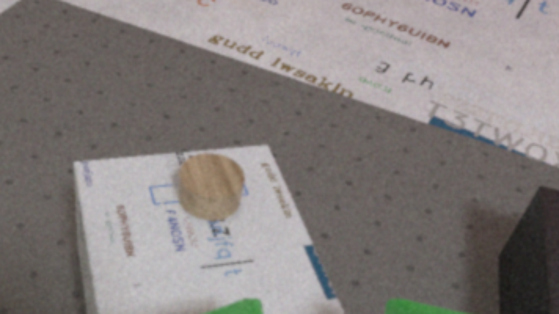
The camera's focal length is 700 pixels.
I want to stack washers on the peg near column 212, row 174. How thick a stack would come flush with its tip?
0.4 in
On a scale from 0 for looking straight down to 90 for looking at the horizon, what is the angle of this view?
50°
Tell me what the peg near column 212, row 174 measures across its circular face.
0.7 in
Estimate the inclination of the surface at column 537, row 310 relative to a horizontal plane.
90°
